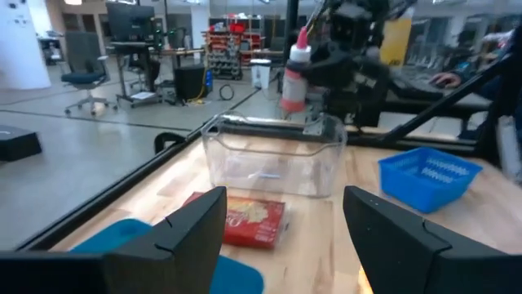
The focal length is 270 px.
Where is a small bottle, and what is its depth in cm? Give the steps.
Pixel: (294, 82)
Edge pixels: (292, 111), (300, 30)
Apparent size = √((300 - 292)² + (111 - 30)²) = 81 px
Physical size ≈ 10.8 cm
Distance from the camera = focal length × physical size / apparent size = 270 × 10.8 / 81 = 36.0 cm
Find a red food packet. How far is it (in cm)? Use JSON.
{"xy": [254, 224], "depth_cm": 36.4}
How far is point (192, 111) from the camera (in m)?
4.072
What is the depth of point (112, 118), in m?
3.738
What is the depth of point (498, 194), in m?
0.485
